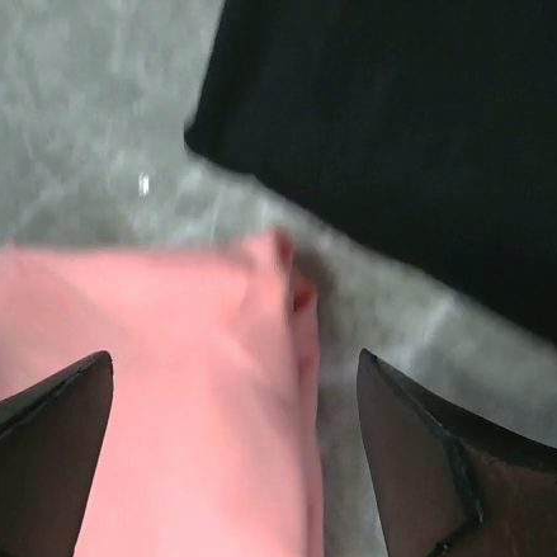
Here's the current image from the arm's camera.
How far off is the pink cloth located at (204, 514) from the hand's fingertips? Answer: Approx. 112 millimetres
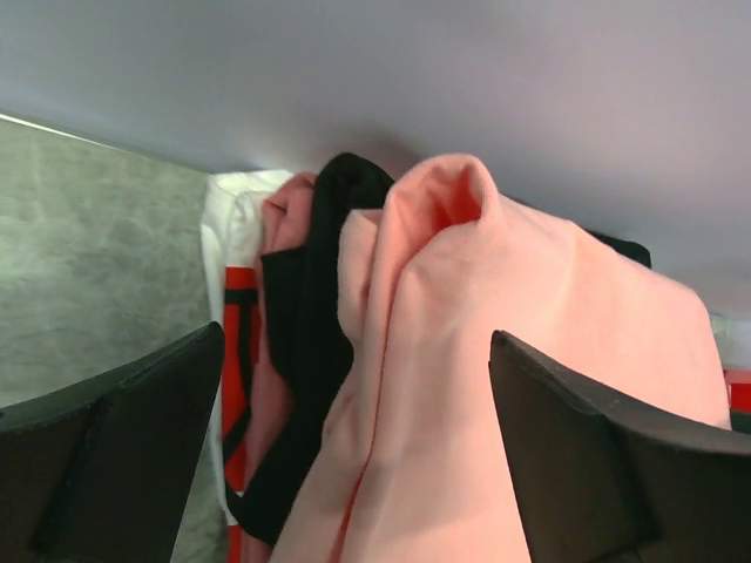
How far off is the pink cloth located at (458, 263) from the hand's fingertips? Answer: Approx. 41 millimetres
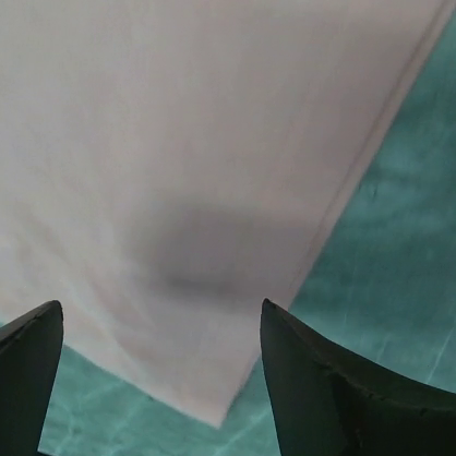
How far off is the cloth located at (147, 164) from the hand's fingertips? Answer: Approx. 57 millimetres
